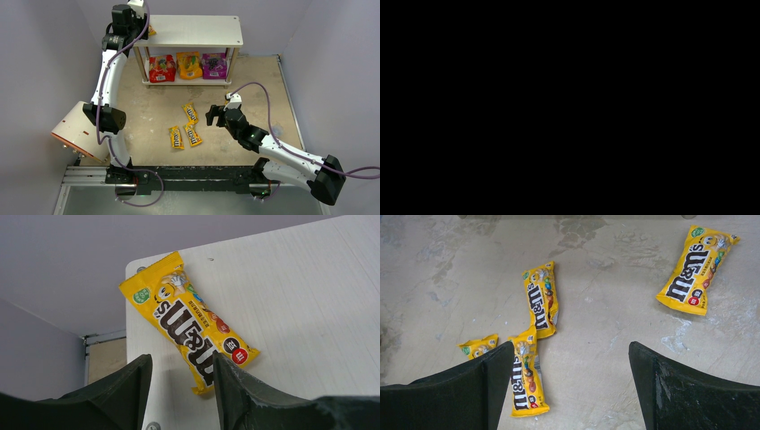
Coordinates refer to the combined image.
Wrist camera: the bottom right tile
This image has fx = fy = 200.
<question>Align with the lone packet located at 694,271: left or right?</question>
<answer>right</answer>
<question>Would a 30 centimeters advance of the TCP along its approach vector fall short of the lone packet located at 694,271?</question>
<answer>No</answer>
